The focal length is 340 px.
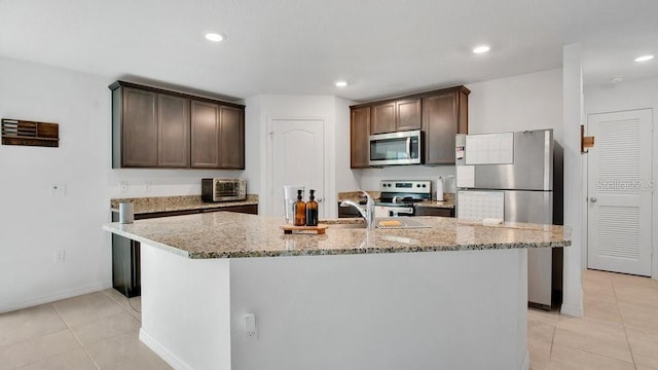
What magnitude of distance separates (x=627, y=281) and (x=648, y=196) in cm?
103

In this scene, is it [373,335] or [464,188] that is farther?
[464,188]

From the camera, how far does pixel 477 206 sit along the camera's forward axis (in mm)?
3387

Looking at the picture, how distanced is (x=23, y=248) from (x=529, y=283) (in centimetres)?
477

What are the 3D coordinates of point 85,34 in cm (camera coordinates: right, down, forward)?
(-188, -117, 267)

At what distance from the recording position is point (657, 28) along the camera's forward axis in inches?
103

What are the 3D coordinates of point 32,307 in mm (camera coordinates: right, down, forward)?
(-2783, 1153, 3236)

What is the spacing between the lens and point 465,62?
336 cm

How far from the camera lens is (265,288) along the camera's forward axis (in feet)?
5.59

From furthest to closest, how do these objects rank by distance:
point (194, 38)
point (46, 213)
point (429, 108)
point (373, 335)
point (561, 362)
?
point (429, 108) > point (46, 213) > point (194, 38) > point (561, 362) > point (373, 335)

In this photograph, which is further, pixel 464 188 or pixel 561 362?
pixel 464 188

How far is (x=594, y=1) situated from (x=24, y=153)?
4776mm

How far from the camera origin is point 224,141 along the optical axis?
182 inches

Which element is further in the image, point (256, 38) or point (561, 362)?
point (256, 38)

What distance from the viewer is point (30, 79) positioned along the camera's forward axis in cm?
329

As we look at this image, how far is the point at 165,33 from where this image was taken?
8.71 ft

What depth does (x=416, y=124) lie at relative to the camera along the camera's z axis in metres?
4.28

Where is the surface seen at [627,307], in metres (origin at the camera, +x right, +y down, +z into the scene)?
(2.72, 1.12, 3.14)

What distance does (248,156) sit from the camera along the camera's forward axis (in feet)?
15.8

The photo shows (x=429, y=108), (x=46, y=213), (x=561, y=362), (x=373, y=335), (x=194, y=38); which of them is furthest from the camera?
(x=429, y=108)

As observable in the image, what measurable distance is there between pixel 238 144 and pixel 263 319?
11.2ft

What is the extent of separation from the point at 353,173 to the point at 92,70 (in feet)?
10.8

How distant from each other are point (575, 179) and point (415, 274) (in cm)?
214
